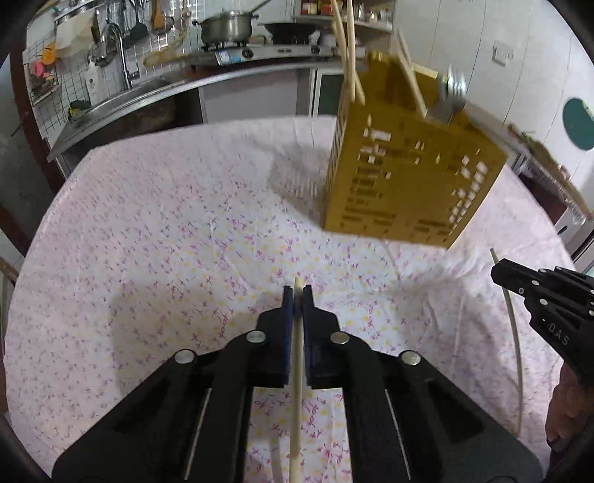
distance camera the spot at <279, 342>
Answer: Close to 3.1 in.
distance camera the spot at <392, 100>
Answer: Close to 7.1 in.
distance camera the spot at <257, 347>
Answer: Close to 2.9 in.
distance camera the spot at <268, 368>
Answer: Close to 2.6 in.
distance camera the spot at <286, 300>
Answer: Close to 4.3 in.
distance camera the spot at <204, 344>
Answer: Close to 5.8 in.
